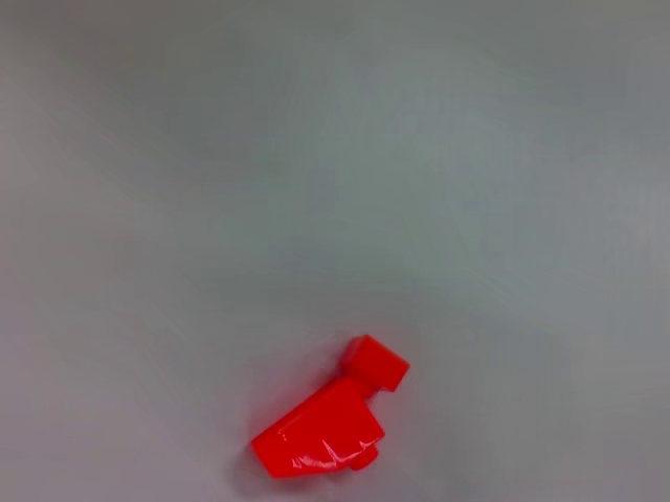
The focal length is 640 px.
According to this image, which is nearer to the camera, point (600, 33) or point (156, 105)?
point (156, 105)

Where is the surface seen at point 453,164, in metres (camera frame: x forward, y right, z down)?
(0.208, 0.041, -0.030)

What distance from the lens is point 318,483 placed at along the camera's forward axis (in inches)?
7.18

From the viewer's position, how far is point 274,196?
0.637 feet

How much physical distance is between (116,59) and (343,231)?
0.085 meters

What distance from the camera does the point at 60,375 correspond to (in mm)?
173

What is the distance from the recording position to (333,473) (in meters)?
0.184

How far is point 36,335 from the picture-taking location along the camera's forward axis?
0.174m

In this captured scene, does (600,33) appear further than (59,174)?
Yes

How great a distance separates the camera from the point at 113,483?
0.171 metres

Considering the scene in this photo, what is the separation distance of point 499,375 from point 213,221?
0.327 ft

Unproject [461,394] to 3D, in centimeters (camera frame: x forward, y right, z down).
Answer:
(19.5, 4.0, 4.2)

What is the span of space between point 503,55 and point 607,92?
4.0 centimetres

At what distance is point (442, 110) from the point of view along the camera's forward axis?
211mm

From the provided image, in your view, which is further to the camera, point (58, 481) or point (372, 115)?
point (372, 115)

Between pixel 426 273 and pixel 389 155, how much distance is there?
0.040 metres

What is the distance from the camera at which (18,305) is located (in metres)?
0.174

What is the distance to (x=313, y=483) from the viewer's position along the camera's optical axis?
182 millimetres

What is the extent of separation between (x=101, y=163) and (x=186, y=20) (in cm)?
5.3

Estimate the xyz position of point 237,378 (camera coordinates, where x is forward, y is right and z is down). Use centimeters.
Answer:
(18.2, -2.6, 3.5)

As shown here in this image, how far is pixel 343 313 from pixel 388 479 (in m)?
0.050
